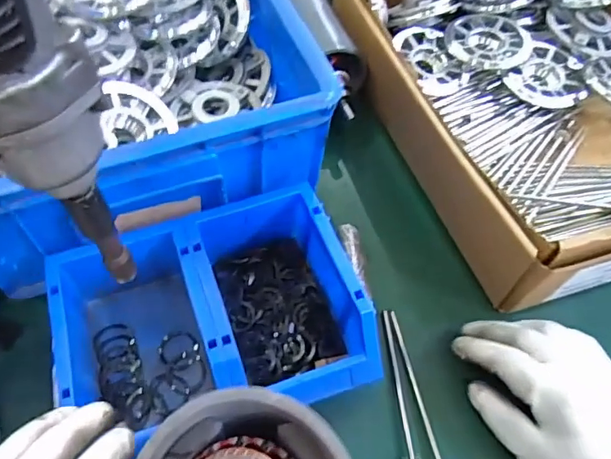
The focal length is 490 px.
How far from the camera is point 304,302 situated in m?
0.41

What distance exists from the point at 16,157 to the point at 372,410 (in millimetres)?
314

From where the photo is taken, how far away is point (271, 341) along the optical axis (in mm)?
387

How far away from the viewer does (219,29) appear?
1.393 ft

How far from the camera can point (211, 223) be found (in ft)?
1.25

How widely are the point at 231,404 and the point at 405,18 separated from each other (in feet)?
1.51

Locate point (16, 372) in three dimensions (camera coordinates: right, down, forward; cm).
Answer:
(-23.1, 11.5, 37.2)

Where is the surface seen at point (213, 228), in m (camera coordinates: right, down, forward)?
(-0.074, -0.001, 0.386)

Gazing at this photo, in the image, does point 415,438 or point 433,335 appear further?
point 433,335

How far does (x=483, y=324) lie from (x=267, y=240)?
17.8 cm

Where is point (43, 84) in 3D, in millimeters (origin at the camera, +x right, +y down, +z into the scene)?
(-72, -40, 126)

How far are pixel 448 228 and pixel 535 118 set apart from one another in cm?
14.2

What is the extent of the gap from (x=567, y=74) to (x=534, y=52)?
0.123 ft

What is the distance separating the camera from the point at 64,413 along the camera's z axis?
25.1cm

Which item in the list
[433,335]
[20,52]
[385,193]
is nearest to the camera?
[20,52]

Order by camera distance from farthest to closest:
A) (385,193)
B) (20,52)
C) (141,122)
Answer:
(385,193)
(141,122)
(20,52)

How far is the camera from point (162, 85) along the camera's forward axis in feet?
1.29

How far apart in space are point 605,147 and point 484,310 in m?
0.19

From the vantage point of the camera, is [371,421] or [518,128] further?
[518,128]

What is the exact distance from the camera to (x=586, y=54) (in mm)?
500

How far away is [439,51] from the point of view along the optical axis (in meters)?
0.50

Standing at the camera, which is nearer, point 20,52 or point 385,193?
point 20,52

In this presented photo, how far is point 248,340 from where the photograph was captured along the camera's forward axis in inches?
15.24
